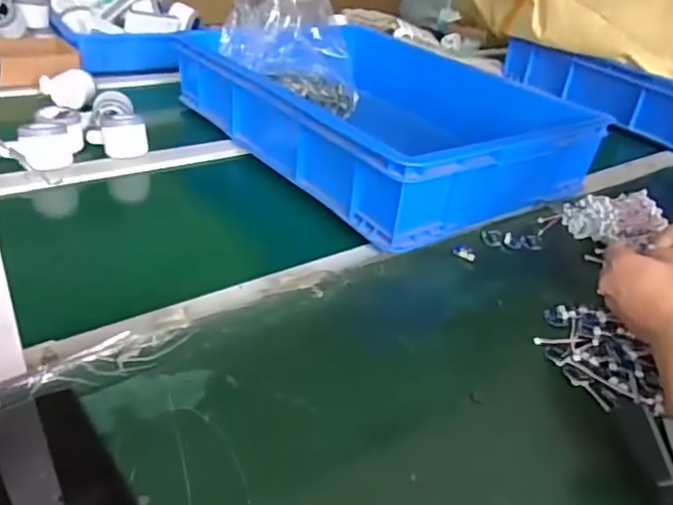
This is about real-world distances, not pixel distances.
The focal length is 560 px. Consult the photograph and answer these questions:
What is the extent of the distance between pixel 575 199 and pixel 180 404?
0.61 m

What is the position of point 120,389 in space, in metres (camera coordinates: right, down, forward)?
(-0.172, 0.109, 0.445)

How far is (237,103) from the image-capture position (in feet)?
2.73

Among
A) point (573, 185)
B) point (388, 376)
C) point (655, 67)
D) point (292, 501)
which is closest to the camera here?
point (292, 501)

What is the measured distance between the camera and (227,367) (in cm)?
47.3

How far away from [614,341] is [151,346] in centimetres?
43.3

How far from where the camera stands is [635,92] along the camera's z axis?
1084 mm

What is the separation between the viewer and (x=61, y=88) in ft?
2.95

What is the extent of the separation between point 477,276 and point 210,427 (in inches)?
13.85

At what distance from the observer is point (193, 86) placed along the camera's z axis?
931 millimetres

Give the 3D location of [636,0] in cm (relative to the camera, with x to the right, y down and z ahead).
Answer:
(65.0, -54.6, 121.4)

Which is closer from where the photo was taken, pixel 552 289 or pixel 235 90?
pixel 552 289

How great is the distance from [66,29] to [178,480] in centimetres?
93.8

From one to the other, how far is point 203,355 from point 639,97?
99.9cm

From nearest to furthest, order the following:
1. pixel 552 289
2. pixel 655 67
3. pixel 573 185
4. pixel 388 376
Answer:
1. pixel 388 376
2. pixel 552 289
3. pixel 573 185
4. pixel 655 67

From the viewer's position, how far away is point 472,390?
491 mm

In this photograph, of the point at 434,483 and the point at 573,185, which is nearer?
the point at 434,483

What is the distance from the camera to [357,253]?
64.7 centimetres

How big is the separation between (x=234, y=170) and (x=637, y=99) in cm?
79.2

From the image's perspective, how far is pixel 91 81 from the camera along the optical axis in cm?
91.8

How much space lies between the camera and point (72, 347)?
472mm

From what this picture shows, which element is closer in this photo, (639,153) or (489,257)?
(489,257)

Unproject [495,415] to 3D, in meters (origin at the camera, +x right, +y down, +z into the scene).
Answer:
(0.135, 0.138, 0.473)
